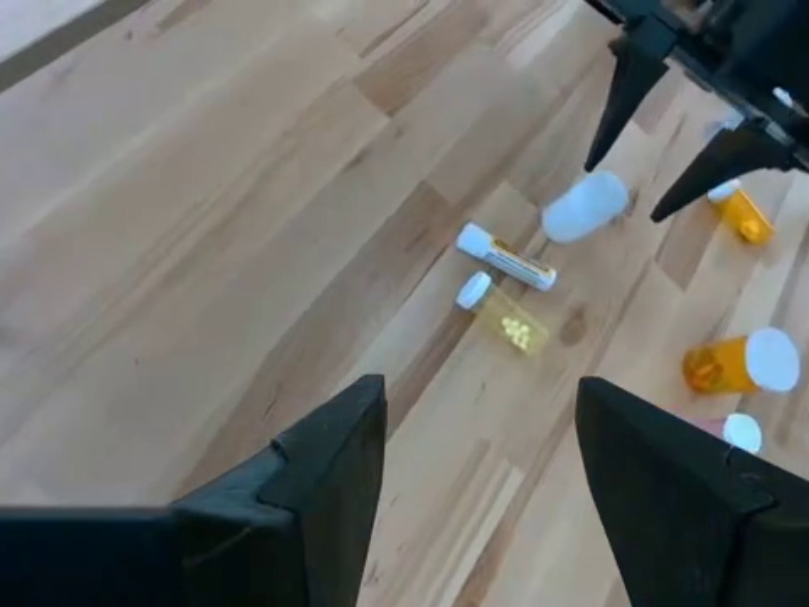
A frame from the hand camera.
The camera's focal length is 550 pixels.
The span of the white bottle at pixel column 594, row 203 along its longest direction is sixty-six millimetres.
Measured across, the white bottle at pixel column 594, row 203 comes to thirty-one millimetres.
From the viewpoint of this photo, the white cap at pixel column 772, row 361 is three hundred seventy-eight millimetres away.
